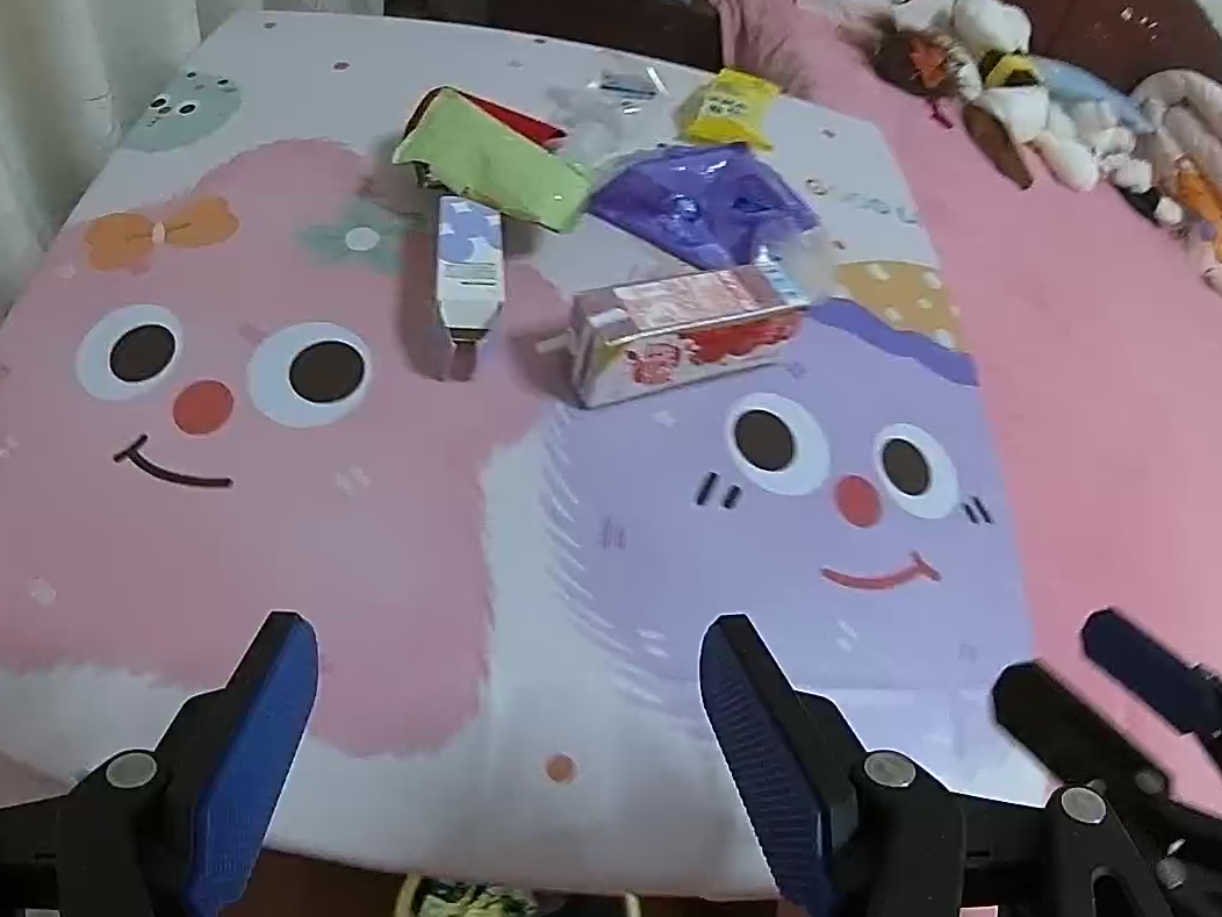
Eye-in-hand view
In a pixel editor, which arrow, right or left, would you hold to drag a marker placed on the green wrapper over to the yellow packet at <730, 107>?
right
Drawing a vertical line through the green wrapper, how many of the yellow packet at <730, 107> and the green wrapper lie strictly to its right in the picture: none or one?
one
